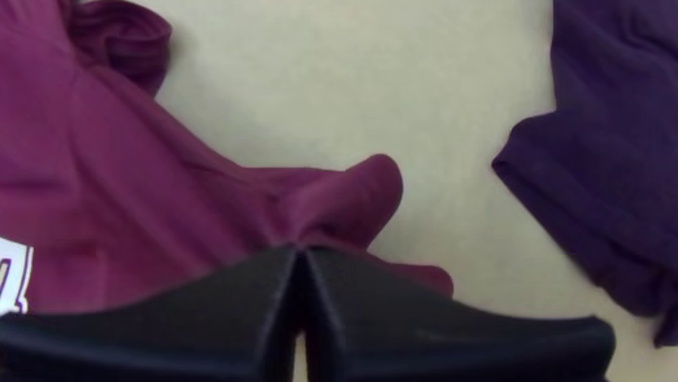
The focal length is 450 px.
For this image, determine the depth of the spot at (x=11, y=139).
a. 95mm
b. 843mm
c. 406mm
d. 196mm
d
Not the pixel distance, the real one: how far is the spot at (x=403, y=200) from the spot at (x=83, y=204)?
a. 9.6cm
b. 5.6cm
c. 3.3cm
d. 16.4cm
d
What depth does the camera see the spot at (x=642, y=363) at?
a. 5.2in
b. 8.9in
b
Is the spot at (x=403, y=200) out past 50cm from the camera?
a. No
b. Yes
a
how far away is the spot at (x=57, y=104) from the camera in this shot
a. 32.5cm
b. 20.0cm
b
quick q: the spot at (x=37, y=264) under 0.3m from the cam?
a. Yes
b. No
a
